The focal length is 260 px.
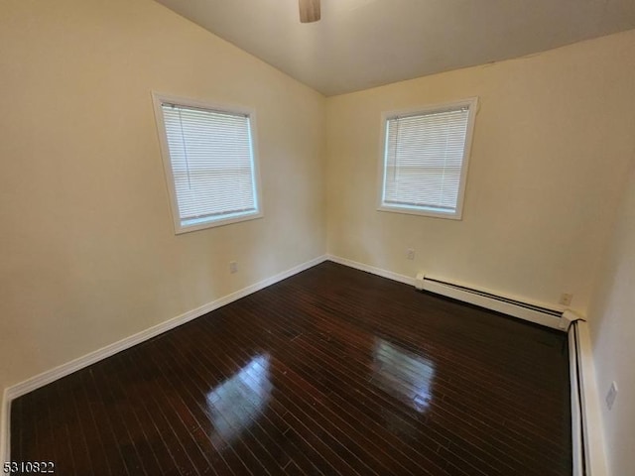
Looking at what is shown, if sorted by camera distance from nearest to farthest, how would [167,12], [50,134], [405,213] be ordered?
1. [50,134]
2. [167,12]
3. [405,213]

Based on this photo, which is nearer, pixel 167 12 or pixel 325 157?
pixel 167 12

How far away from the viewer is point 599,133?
76.1 inches

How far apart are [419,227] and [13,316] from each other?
11.6ft

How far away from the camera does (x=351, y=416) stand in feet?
5.06

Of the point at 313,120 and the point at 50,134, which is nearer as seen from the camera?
the point at 50,134

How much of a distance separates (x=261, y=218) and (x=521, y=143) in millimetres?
2645

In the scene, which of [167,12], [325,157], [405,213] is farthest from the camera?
[325,157]

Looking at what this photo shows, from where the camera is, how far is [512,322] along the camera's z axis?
2439 millimetres

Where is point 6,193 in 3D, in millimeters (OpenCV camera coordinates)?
(-1880, -267, 1546)

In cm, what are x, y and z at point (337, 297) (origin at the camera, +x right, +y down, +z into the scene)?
(24, 68, 296)

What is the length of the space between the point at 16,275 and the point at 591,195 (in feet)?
13.7

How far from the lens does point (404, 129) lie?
2.94 meters

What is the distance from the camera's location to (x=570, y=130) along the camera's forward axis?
2.03m

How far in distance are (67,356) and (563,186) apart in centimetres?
411

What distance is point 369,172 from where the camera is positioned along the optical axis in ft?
10.8

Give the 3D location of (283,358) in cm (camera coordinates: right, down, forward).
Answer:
(-27, 96, 203)

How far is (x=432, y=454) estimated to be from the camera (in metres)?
1.34

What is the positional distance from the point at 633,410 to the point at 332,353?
1.56 meters

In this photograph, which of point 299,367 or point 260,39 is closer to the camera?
point 299,367

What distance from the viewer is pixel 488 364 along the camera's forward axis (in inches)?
76.5

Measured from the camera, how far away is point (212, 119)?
8.01 feet

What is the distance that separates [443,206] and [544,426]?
1.98 metres
